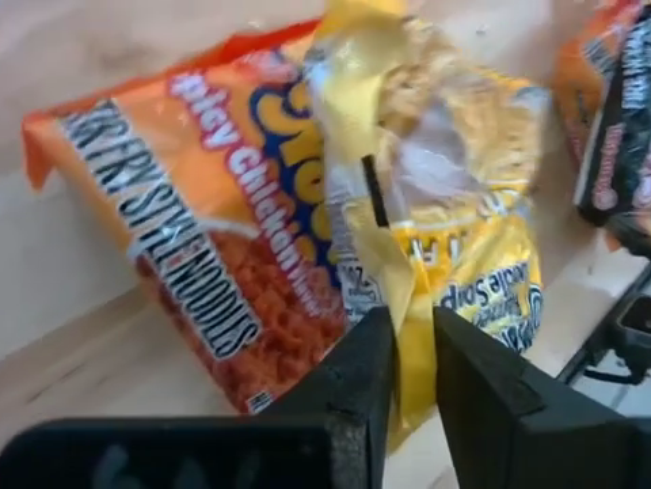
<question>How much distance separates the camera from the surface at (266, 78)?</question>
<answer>approx. 120 mm</answer>
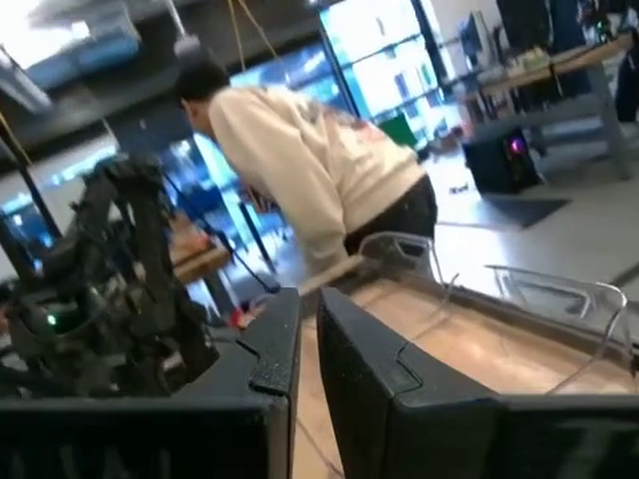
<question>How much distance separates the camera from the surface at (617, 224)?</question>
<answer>approx. 2542 mm</answer>
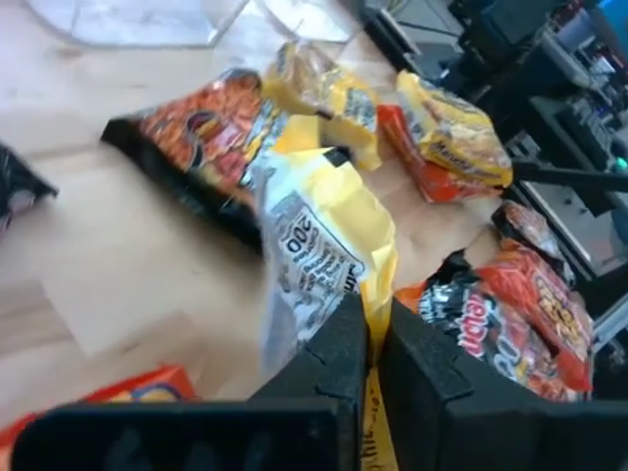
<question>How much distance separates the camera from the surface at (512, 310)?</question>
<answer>approx. 267 mm</answer>
